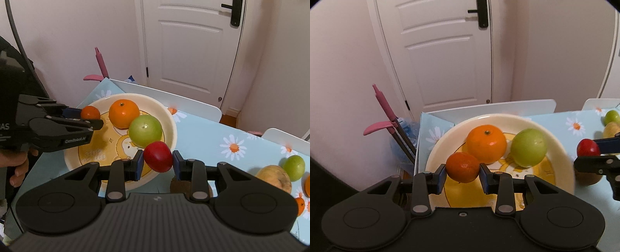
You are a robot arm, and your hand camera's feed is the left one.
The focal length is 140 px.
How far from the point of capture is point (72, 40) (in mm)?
581

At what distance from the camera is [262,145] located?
23.1cm

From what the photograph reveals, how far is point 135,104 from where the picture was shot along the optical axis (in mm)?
259

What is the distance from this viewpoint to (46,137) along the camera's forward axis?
0.11m

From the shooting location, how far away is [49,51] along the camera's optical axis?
485 mm

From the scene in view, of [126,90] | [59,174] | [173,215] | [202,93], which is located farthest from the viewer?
[202,93]

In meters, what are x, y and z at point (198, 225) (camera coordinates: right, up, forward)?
(0.015, -0.037, 0.040)

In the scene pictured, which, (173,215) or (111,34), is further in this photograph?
(111,34)

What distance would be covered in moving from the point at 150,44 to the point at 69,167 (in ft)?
3.85

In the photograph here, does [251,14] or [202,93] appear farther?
[202,93]

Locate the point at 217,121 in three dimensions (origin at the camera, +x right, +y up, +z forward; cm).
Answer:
(12.0, -0.1, 27.0)

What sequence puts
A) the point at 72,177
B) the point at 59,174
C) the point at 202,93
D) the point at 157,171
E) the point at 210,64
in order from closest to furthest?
the point at 72,177
the point at 157,171
the point at 59,174
the point at 210,64
the point at 202,93

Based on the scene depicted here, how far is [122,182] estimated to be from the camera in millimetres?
70

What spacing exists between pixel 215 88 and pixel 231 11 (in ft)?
2.21

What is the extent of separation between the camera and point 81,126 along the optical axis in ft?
0.51

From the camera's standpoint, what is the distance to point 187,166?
0.10m

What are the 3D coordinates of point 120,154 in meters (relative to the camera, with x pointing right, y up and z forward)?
(-0.062, -0.058, 0.234)

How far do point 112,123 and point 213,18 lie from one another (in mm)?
966

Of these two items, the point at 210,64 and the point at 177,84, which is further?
the point at 177,84

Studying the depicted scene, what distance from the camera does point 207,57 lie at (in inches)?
38.84

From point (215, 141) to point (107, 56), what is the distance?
0.91 meters

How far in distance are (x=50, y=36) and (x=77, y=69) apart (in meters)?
0.27

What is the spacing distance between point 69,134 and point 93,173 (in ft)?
0.26
